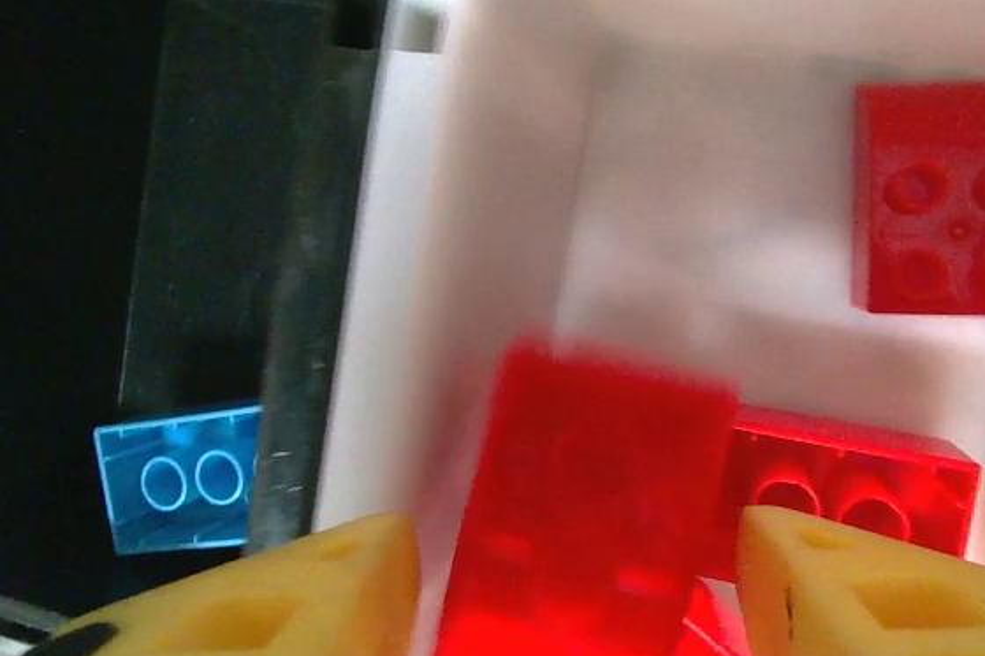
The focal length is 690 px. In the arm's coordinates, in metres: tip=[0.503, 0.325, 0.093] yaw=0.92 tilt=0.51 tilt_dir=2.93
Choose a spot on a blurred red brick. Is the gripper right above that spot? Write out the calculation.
Blurred red brick: at (590, 517)
Going straight down, the gripper lands at: (586, 524)
Gap right in the picture ≈ 0.000 m
Gap up in the picture ≈ 0.001 m
Picture right, in the arm's axes = (cos(yaw), sin(yaw)) = (cos(0.92), sin(0.92)) = (0.606, 0.796)
Picture up, in the arm's axes = (-sin(yaw), cos(yaw)) = (-0.796, 0.606)
Move = gap right * picture right + gap up * picture up = 0.000 * (0.606, 0.796) + 0.001 * (-0.796, 0.606) = (-0.001, 0.001) m
New position = tip + move = (0.503, 0.325) + (-0.001, 0.001) = (0.502, 0.326) m
Length of the move = sqrt((-0.001)^2 + 0.001^2) = 0.001 m
Lined up (within 0.02 m)? 0.001 < 0.02, so yes
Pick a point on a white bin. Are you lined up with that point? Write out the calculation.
White bin: at (472, 194)
Going straight down, the gripper lands at: (586, 524)
Gap right in the picture ≈ -0.016 m
Gap up in the picture ≈ 0.048 m
Picture right, in the arm's axes = (cos(yaw), sin(yaw)) = (cos(0.92), sin(0.92)) = (0.606, 0.796)
Picture up, in the arm's axes = (-sin(yaw), cos(yaw)) = (-0.796, 0.606)
Move = gap right * picture right + gap up * picture up = -0.016 * (0.606, 0.796) + 0.048 * (-0.796, 0.606) = (-0.048, 0.016) m
New position = tip + move = (0.503, 0.325) + (-0.048, 0.016) = (0.455, 0.341) m
Length of the move = sqrt((-0.048)^2 + 0.016^2) = 0.051 m
Lined up (within 0.02 m)? 0.051 >= 0.02, so no
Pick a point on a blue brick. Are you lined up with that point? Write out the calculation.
Blue brick: at (178, 481)
Going straight down, the gripper lands at: (586, 524)
Gap right in the picture ≈ -0.110 m
Gap up in the picture ≈ -0.009 m, ignoring height (the point only appears above the landing spot because of the viewpoint)
Picture right, in the arm's axes = (cos(yaw), sin(yaw)) = (cos(0.92), sin(0.92)) = (0.606, 0.796)
Picture up, in the arm's axes = (-sin(yaw), cos(yaw)) = (-0.796, 0.606)
Move = gap right * picture right + gap up * picture up = -0.110 * (0.606, 0.796) + (-0.009) * (-0.796, 0.606) = (-0.059, -0.093) m
New position = tip + move = (0.503, 0.325) + (-0.059, -0.093) = (0.444, 0.232) m
Length of the move = sqrt((-0.059)^2 + (-0.093)^2) = 0.110 m
Lined up (within 0.02 m)? 0.110 >= 0.02, so no
